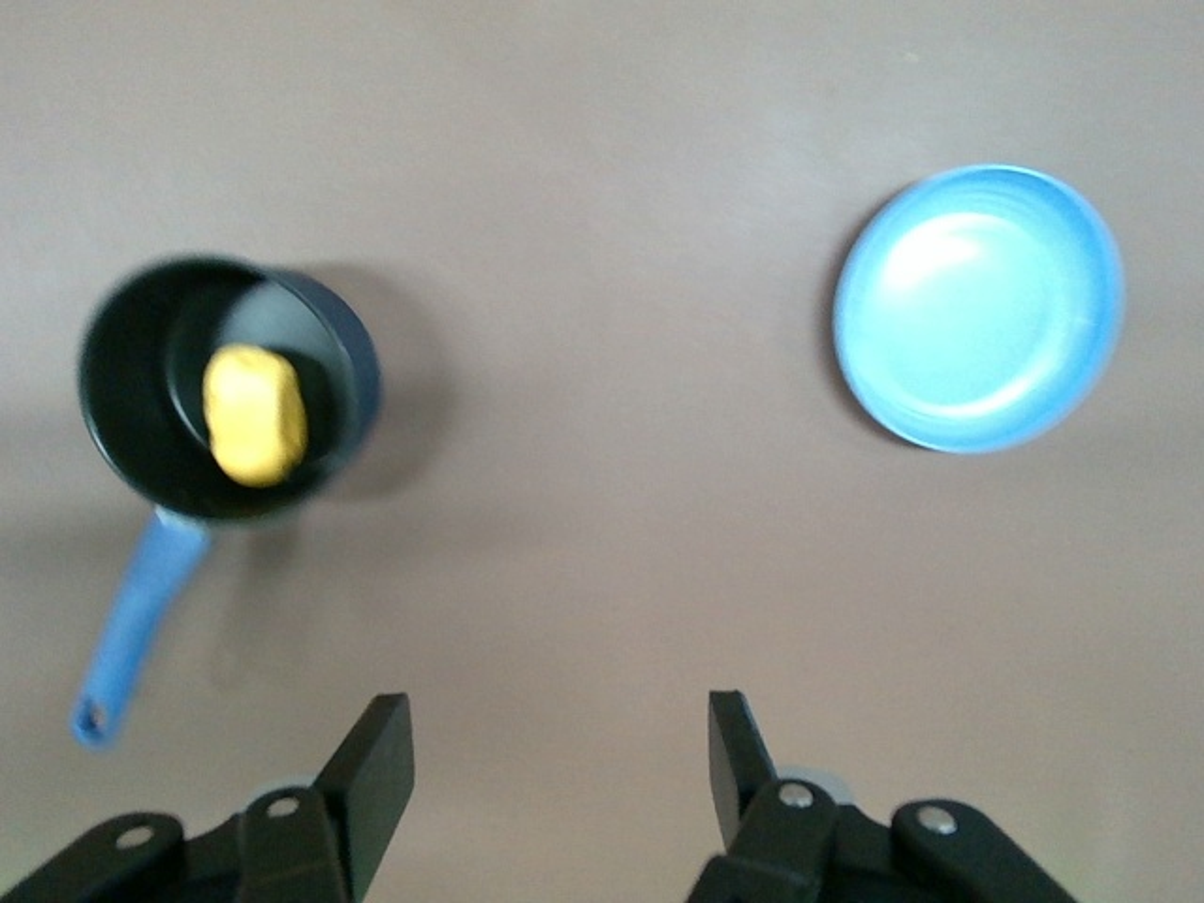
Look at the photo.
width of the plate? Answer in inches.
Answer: Roughly 8.1 inches.
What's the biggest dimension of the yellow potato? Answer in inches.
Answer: Roughly 3.7 inches.
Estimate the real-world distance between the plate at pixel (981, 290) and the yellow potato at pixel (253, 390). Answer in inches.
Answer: Roughly 20.0 inches.
